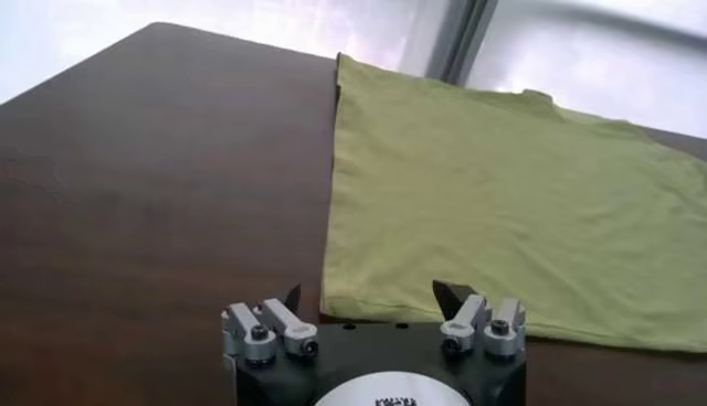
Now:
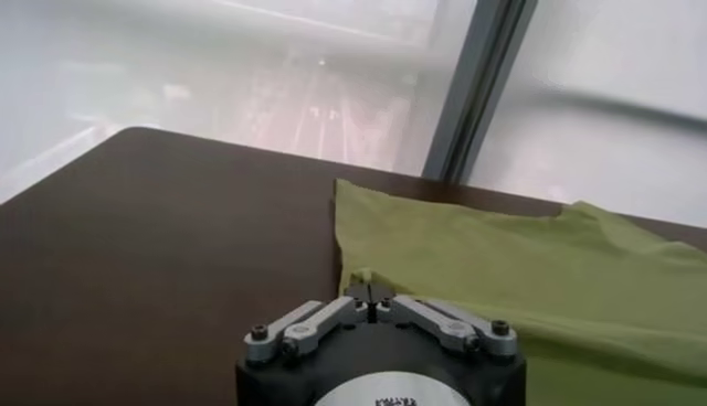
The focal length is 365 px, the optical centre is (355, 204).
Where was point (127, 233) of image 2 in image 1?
[170, 96]
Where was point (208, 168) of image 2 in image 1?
[228, 56]
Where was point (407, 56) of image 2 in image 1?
out of view
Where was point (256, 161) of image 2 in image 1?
[269, 52]
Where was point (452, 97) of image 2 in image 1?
out of view
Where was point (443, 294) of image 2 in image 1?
[428, 145]
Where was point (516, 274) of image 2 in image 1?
[491, 137]
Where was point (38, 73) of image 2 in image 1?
out of view
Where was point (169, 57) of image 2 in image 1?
out of view
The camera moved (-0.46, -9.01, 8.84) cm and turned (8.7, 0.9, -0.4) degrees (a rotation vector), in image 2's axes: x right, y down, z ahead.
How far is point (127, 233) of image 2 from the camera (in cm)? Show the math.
Match in image 1: (170, 96)
Lens distortion: small
Without the rotation = (170, 96) rotated by (-8.7, -0.9, 0.4) degrees = (169, 152)
Parallax in y = 152 − 233 = -81 px
Pixels from centre = 152 − 204 = -52 px
Depth = (focal length × move down − pixels from centre × move ahead) ÷ parallax = (365 × (-9.01) − (-52) × 8.84) ÷ (-81) = (-3288.65 − (-459.68)) ÷ (-81) = -2828.97 ÷ (-81) = 34.9 cm
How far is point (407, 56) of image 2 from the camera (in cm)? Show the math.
Match in image 1: out of view, so can't triangulate
Estimated depth ≈ 64.4 cm
